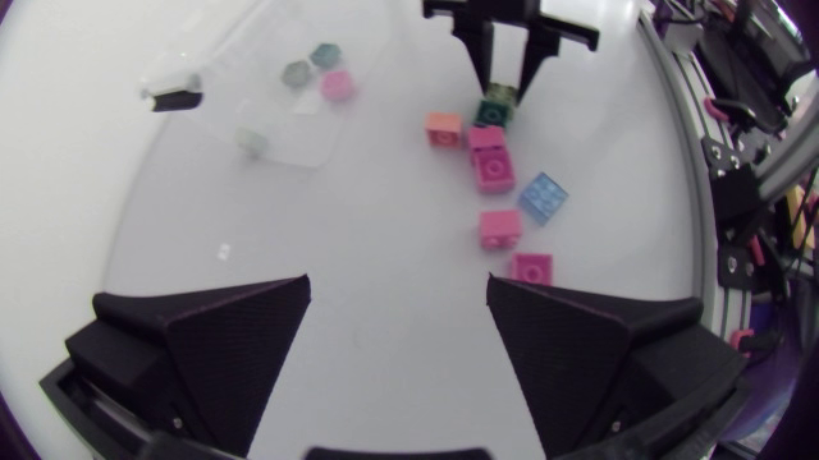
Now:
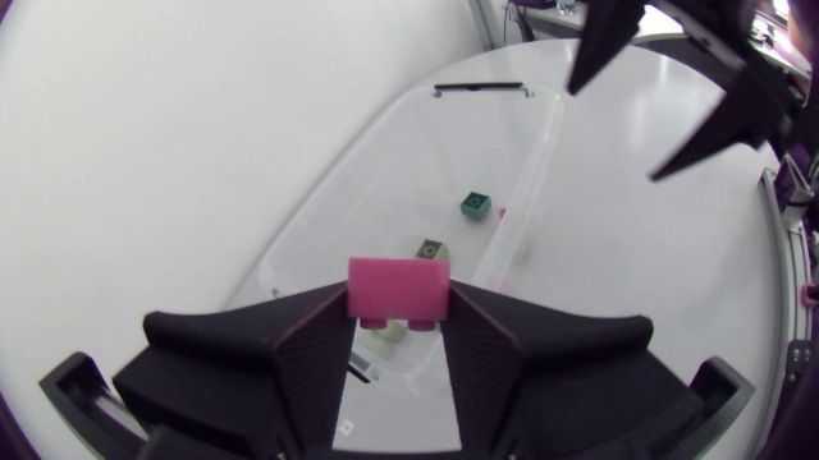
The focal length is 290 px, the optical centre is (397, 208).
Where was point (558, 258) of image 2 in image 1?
[405, 61]
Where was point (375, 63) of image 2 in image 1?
out of view
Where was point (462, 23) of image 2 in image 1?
out of view
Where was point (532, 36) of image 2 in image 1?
out of view
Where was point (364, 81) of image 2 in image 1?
out of view
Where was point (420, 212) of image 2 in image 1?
[279, 48]
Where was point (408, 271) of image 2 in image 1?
moved
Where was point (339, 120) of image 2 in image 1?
[222, 14]
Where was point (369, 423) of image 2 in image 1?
[242, 238]
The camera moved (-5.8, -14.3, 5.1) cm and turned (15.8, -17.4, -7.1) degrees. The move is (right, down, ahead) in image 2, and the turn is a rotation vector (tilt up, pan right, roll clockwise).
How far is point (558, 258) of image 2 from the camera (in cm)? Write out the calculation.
Match in image 1: (405, 61)
Lens distortion: too large to triangulate
Depth by eye ≈ 30.5 cm
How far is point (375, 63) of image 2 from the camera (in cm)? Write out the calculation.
Match in image 1: out of view, so can't triangulate
Depth by eye ≈ 72.1 cm
